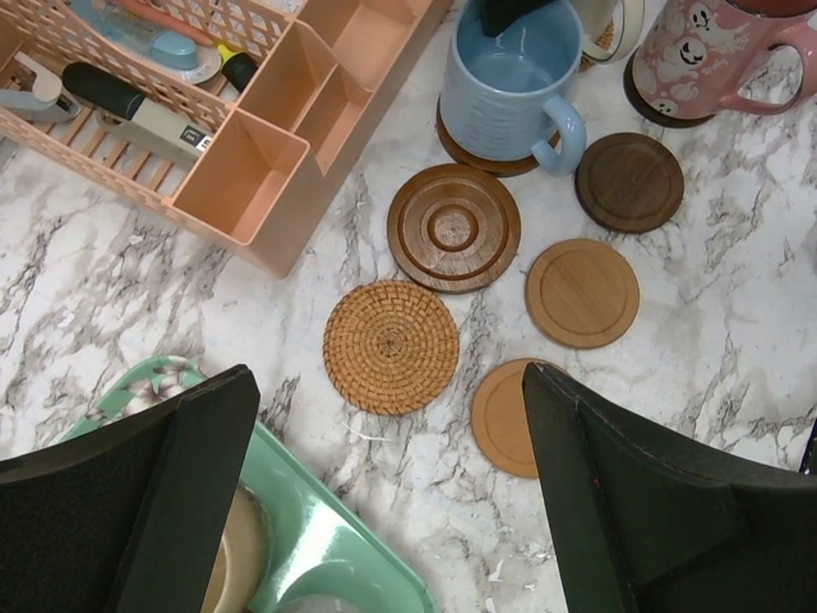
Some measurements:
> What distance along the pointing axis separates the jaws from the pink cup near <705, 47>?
11.0 inches.
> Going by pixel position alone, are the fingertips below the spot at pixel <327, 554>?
No.
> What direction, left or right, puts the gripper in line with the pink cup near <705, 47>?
Right.
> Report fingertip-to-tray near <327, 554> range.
10.8 inches.
